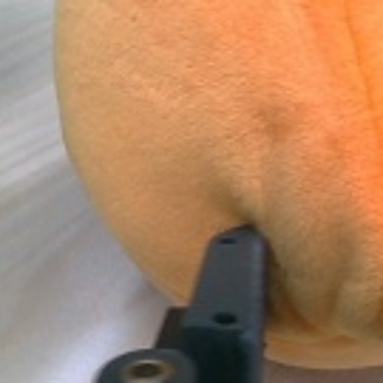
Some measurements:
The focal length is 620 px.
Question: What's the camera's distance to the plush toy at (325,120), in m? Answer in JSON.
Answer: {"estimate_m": 0.087}

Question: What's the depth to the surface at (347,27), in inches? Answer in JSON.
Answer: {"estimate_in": 3.5}

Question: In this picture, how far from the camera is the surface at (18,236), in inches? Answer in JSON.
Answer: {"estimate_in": 7.6}

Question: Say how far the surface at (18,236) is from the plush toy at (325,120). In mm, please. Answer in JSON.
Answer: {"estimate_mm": 129}

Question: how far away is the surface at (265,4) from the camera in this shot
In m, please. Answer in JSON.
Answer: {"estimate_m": 0.090}

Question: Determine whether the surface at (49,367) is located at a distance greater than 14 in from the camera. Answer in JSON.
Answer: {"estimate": false}

